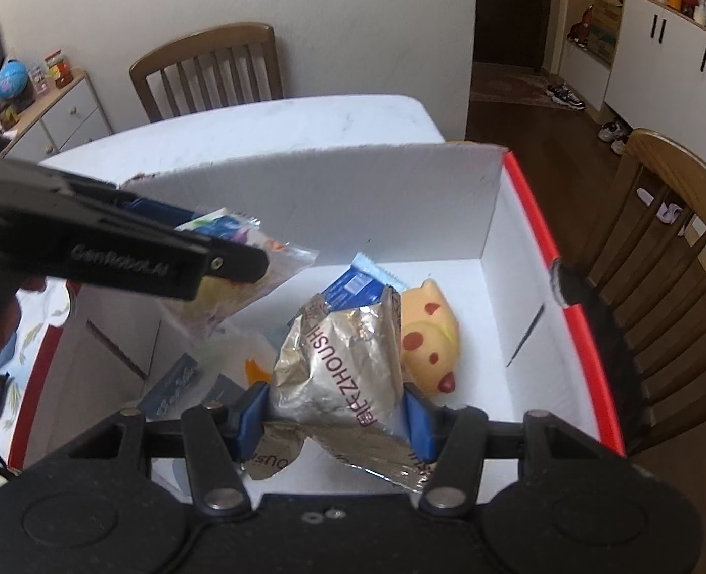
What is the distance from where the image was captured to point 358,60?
1028 millimetres

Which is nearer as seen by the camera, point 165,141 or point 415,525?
point 415,525

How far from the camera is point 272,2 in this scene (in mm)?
850

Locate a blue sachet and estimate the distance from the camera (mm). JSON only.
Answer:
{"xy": [355, 285], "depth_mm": 277}

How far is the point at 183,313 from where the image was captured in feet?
0.547

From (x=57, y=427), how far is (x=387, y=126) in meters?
0.460

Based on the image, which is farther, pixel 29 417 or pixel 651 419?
pixel 651 419

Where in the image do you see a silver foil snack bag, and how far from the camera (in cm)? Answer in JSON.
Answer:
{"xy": [345, 361], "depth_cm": 12.4}

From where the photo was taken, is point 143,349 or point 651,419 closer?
point 143,349

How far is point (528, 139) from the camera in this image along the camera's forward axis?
1796 millimetres

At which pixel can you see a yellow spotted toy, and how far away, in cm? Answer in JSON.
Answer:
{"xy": [431, 336], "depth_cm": 20.4}

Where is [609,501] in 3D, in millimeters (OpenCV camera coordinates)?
(46, 37, 47)

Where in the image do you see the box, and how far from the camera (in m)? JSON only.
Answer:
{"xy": [542, 240], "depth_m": 0.178}

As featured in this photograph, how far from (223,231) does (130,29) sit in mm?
1201

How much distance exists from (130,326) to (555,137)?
2253mm

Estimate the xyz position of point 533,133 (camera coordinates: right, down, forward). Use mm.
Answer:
(1030, -873, 1836)

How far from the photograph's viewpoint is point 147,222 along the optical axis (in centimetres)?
12.5

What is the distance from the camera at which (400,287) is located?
279 mm

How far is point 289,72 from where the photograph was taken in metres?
1.044

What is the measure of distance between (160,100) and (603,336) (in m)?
1.339

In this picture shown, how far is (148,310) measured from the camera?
0.268 m
